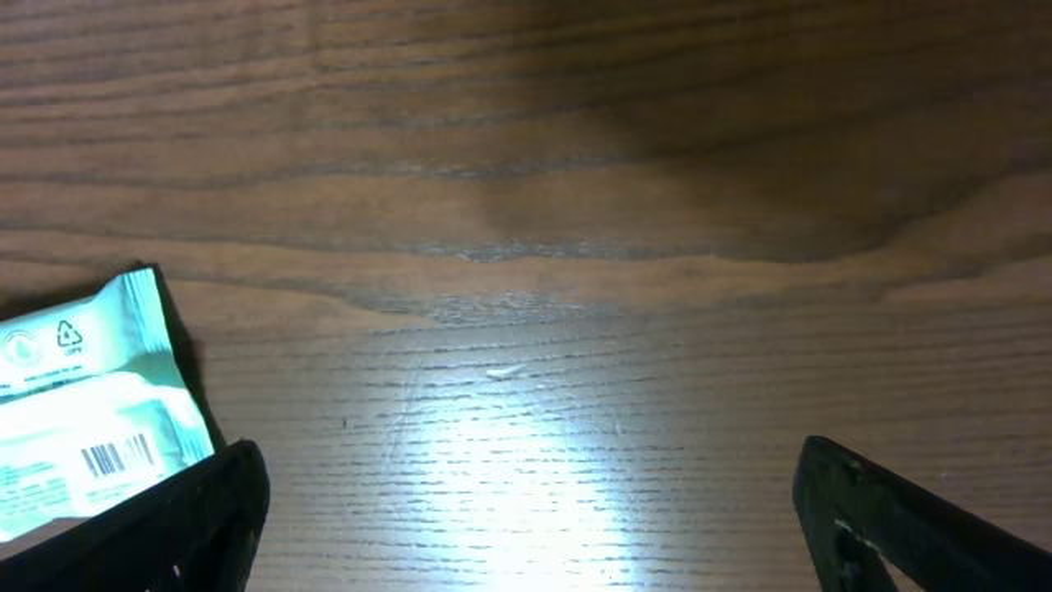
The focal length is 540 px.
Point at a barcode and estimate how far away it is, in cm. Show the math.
Pixel: (115, 457)
Edges: (88, 464), (148, 448)
Apparent size = sqrt((148 - 88)^2 + (464 - 448)^2) = 62 px
Actual size ≈ 2.2 cm
Depth = focal length * actual size / apparent size = 540 * 2.2 / 62 = 19.2 cm
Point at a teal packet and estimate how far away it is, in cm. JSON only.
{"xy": [104, 428], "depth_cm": 18.2}
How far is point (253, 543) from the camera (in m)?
0.092
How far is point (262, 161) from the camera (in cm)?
17.5
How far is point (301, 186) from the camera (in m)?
0.175
